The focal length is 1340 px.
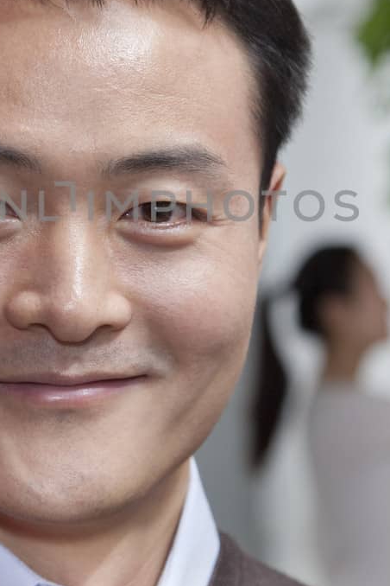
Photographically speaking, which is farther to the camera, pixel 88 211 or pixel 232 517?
pixel 232 517

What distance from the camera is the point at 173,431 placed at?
82 centimetres

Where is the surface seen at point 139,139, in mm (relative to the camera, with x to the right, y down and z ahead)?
(-32, -88, 767)

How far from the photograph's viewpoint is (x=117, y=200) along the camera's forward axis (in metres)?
0.77

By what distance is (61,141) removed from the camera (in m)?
0.75

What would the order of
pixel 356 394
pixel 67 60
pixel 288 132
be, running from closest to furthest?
1. pixel 67 60
2. pixel 288 132
3. pixel 356 394

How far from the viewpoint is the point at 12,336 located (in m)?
0.78

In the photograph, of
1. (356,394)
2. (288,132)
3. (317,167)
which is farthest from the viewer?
(317,167)

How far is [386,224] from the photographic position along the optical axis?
7063mm

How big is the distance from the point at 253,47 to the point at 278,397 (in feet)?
9.18

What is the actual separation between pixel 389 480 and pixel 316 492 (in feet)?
0.68

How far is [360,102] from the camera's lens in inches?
274

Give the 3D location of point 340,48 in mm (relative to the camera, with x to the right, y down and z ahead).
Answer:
(757, -1267, 6927)

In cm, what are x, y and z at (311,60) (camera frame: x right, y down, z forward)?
(8, -16, 93)

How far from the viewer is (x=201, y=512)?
3.19ft

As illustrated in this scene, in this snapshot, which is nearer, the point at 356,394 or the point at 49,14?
the point at 49,14

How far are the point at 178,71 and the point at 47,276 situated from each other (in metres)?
0.15

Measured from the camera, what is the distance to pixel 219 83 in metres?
0.81

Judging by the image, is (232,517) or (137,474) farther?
(232,517)

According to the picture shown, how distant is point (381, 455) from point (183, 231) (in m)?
2.50

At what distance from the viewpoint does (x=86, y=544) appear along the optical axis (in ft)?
2.88

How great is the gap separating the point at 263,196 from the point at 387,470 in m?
2.43

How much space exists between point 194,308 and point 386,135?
639 centimetres
